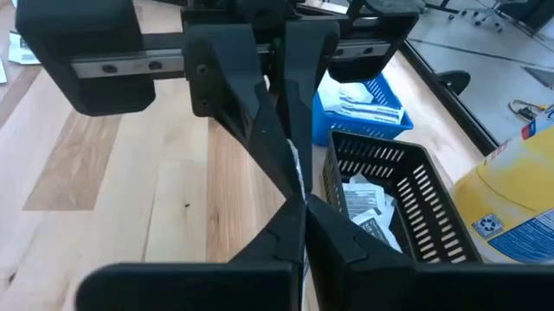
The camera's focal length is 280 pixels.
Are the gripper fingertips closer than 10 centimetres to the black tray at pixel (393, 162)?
no
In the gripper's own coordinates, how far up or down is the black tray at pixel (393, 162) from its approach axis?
down by 5.6 centimetres
